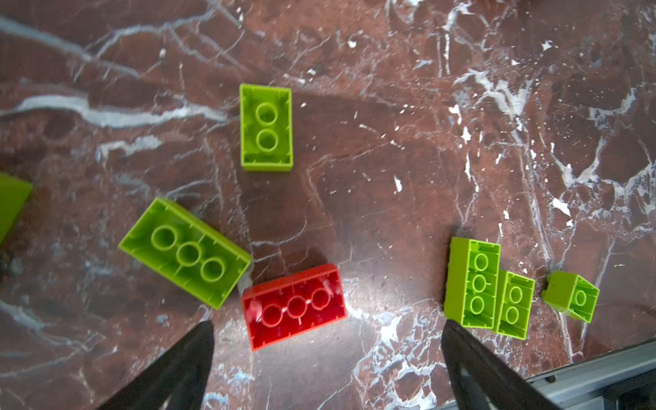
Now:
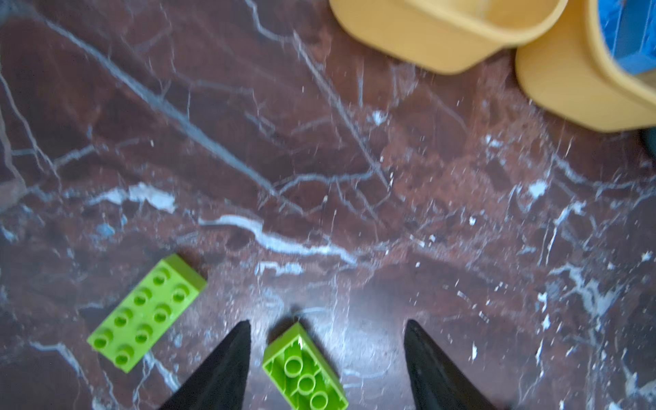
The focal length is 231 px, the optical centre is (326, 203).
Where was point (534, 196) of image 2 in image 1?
[413, 4]
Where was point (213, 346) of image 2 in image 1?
[69, 260]
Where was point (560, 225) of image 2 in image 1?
[451, 30]
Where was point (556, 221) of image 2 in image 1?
[445, 27]
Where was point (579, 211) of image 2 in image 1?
[467, 12]
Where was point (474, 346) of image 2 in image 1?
[396, 179]
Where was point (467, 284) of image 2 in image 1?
[367, 114]
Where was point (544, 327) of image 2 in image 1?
[466, 140]
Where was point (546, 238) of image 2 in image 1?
[440, 47]
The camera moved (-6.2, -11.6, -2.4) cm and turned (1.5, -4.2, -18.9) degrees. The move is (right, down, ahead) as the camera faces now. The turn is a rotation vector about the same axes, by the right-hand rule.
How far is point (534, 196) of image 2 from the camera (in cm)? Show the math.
In image 1: (413, 4)
Lens distortion: small, but non-square pixels can throw off triangulation
Estimated depth ≈ 22.4 cm
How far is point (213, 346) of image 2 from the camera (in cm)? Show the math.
In image 1: (69, 260)
Lens distortion: small, but non-square pixels can throw off triangulation
Estimated depth ≈ 17.5 cm
